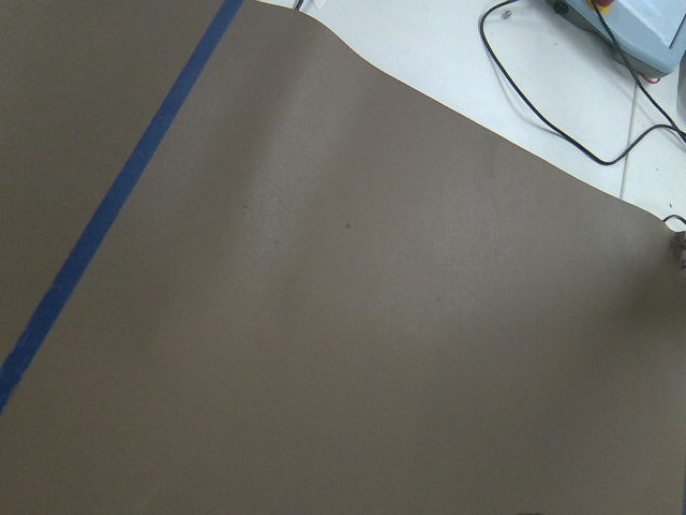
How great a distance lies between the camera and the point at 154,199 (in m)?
0.264

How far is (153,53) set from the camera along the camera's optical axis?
0.943 ft

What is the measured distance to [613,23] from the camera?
559mm

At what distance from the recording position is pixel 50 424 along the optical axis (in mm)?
220

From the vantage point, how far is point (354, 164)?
0.311 metres

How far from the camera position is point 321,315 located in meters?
0.276

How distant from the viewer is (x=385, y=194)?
0.312 meters

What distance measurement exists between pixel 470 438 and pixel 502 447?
0.022 metres

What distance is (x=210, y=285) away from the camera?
0.261m

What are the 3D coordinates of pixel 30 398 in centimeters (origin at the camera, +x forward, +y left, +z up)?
(22.1, 13.9, -6.1)

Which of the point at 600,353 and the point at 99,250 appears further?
the point at 600,353

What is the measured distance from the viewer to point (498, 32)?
0.540 metres

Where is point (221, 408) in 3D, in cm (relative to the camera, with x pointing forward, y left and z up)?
(24.5, 6.0, -7.3)

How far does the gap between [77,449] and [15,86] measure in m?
0.184

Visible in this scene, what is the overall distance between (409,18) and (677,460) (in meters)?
0.443

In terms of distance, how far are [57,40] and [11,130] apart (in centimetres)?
6.0

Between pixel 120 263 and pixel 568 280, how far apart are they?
11.02 inches

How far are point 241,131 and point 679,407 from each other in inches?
13.42

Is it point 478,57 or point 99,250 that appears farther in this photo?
point 478,57

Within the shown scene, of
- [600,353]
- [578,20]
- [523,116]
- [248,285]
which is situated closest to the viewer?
[248,285]

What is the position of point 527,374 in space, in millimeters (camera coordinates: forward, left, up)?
(307, -114, -71)

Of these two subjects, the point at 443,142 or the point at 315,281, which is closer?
the point at 315,281

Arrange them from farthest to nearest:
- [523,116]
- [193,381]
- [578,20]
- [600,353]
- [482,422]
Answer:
1. [578,20]
2. [523,116]
3. [600,353]
4. [482,422]
5. [193,381]
